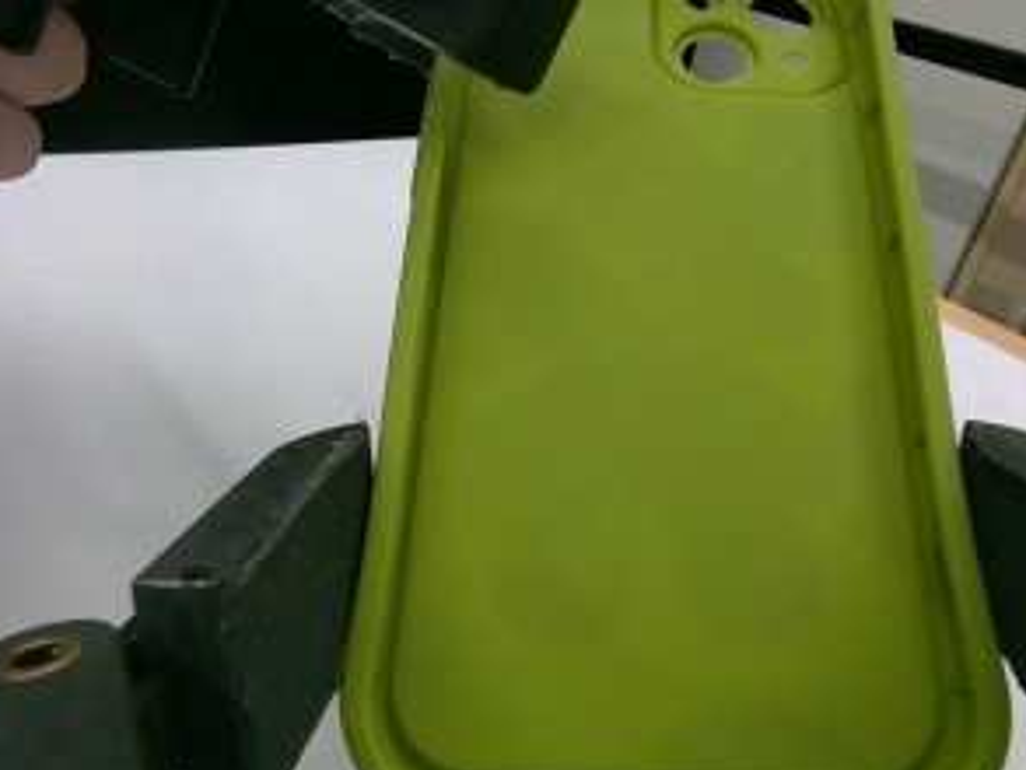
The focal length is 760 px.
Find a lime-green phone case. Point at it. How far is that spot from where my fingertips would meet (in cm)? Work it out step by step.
Where the fingertips would meet: at (656, 477), depth ~ 11.2 cm
Lime-green phone case: at (674, 645), depth ~ 8.7 cm
Forward = object depth - fingertip depth = 8.7 - 11.2 = -2.5 cm
Right of the fingertips ~ 0.0 cm
Down from the fingertips ~ 1.8 cm
Total distance = sqrt(forward**2 + right**2 + down**2) = sqrt((-2.5)**2 + 0.0**2 + 1.8**2) = 3.1 cm
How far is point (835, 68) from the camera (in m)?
0.132
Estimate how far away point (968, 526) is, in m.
0.086
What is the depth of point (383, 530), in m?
0.086
